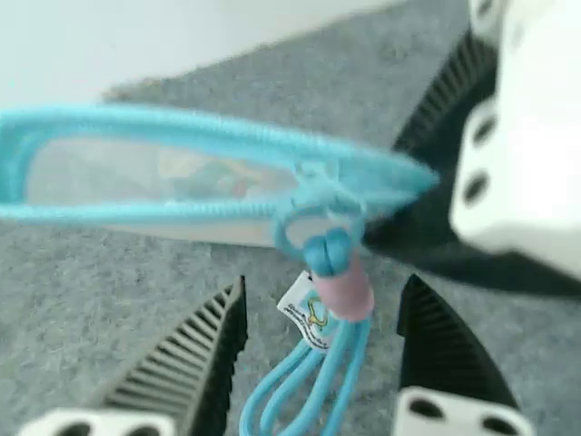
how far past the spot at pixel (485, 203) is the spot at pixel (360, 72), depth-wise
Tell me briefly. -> Looks like 9.3 inches.
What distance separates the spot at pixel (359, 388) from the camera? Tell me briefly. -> It's roughly 8.4 inches from the lens.
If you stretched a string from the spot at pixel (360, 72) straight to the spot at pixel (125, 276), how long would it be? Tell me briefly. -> The distance is about 8.6 inches.
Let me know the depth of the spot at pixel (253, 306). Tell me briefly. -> 9.1 inches.
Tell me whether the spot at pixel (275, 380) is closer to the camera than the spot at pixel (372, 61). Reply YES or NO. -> YES.
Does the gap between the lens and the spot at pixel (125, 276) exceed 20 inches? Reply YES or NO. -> NO.
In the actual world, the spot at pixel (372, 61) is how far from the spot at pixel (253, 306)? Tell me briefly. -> I'd say 8.0 inches.
